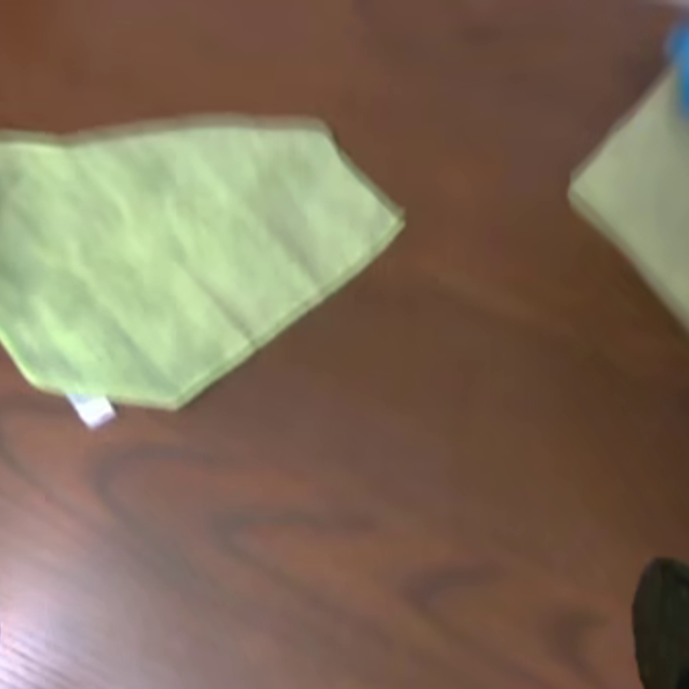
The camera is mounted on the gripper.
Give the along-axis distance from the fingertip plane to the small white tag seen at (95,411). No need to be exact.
Close to 0.35 metres.
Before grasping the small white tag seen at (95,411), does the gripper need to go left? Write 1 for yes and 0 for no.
1
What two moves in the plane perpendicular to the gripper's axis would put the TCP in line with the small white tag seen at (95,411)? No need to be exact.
Shift 0.15 metres left and 0.16 metres down.
